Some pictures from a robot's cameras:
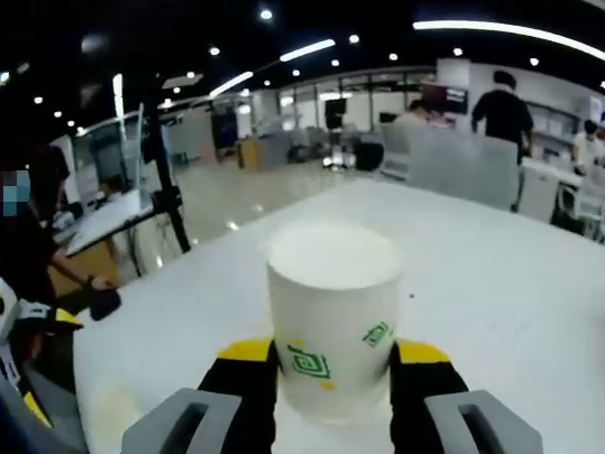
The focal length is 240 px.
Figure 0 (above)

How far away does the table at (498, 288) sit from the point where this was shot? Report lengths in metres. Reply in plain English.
I'd estimate 0.323 m.
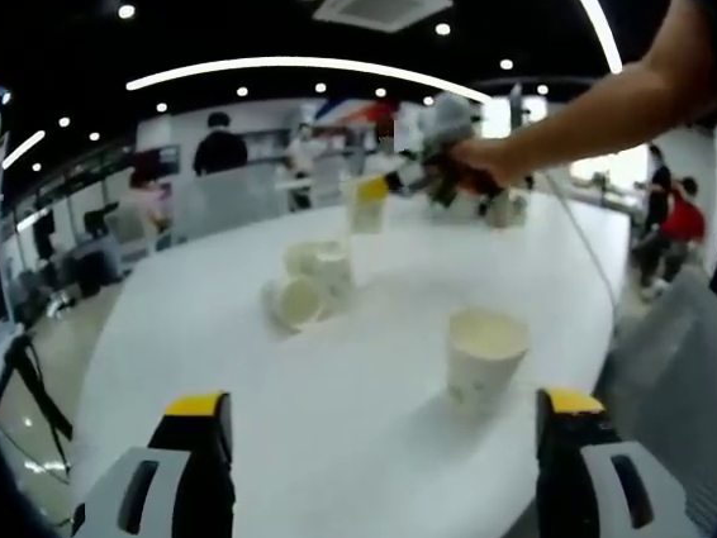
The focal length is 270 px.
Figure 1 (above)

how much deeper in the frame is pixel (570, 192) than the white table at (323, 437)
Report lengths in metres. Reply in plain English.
Roughly 2.267 m farther from the camera.
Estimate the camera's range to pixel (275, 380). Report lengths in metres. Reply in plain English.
Around 0.276 m.
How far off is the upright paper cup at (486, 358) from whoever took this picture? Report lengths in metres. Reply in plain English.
I'd say 0.165 m.
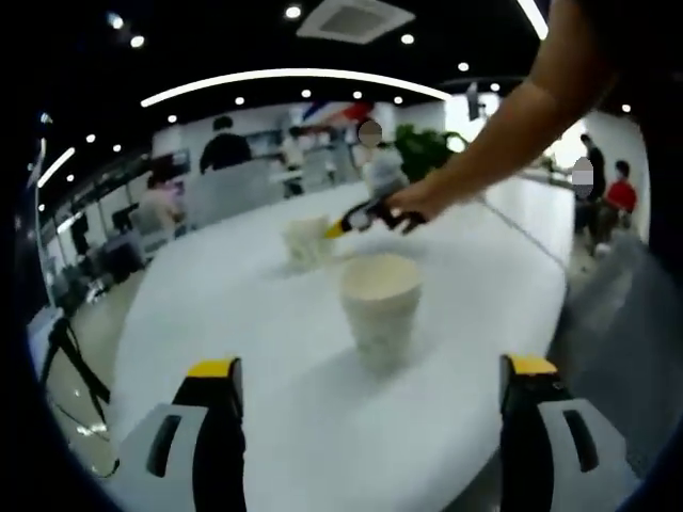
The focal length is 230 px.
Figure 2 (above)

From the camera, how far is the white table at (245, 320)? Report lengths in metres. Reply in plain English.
About 0.307 m.
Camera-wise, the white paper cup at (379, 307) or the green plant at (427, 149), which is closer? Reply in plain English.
The closer one is the white paper cup.
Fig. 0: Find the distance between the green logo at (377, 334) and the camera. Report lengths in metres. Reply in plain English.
0.075 m.
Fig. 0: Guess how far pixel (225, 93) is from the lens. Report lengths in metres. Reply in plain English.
Estimated at 5.146 m.
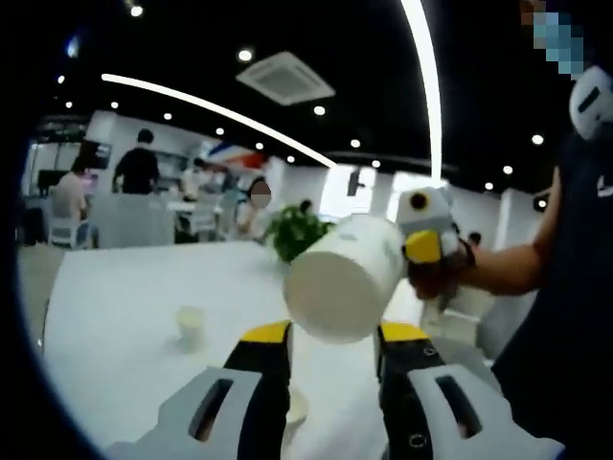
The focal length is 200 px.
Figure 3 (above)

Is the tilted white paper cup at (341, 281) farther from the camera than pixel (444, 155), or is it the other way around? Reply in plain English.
It's pixel (444, 155).
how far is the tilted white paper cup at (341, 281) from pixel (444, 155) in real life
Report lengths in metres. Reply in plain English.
approx 4.893 m
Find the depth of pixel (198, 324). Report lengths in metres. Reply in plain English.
Somewhere near 0.321 m.
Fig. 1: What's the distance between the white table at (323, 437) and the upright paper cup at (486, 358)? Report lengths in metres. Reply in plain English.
The distance is about 0.154 m.
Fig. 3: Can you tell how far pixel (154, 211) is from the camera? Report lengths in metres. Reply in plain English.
0.791 m, roughly.
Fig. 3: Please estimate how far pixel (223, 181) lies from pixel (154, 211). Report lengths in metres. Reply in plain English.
I get 4.626 m.
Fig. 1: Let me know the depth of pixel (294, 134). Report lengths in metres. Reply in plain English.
4.816 m, roughly.
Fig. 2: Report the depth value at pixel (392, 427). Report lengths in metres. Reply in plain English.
0.162 m, roughly.
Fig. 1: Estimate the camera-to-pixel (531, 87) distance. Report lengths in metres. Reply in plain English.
That's 3.723 m.
